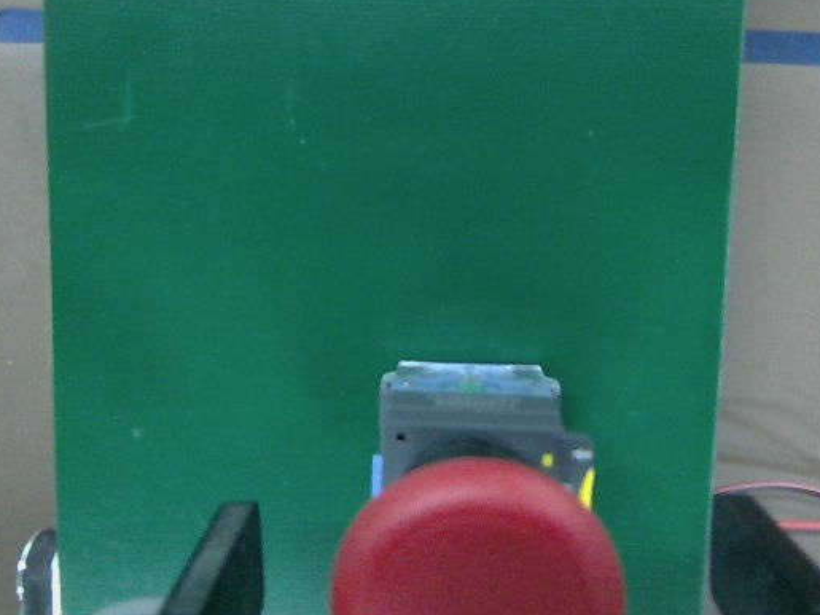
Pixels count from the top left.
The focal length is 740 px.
Measured at the fingertips, my distance to the red button is 3.2 centimetres.
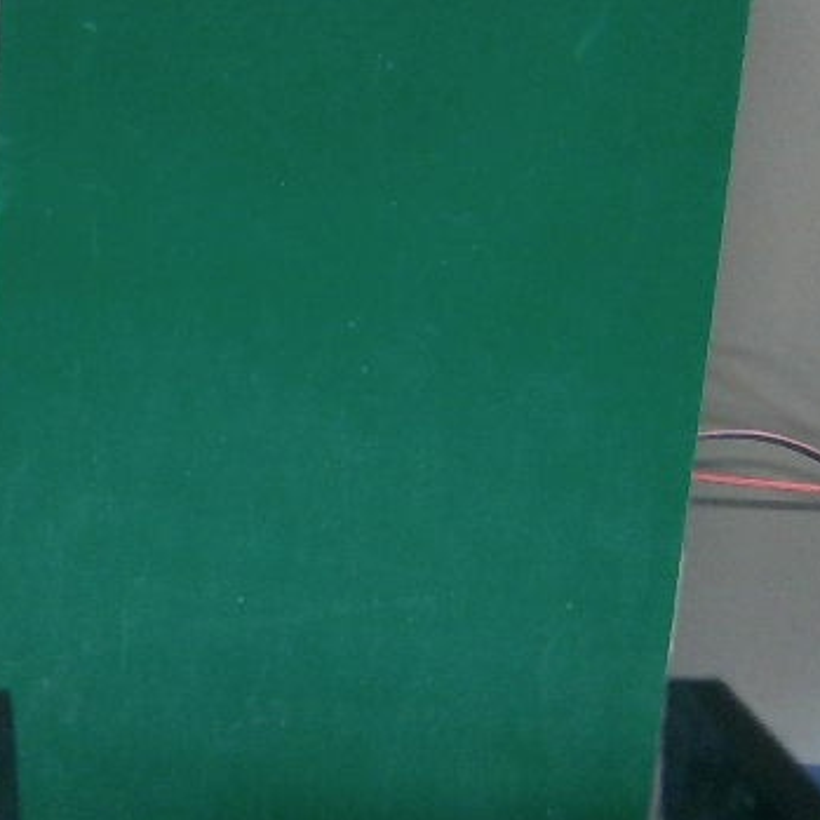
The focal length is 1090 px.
Measured at the fingertips, my distance to the green conveyor belt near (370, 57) is 12.3 centimetres.
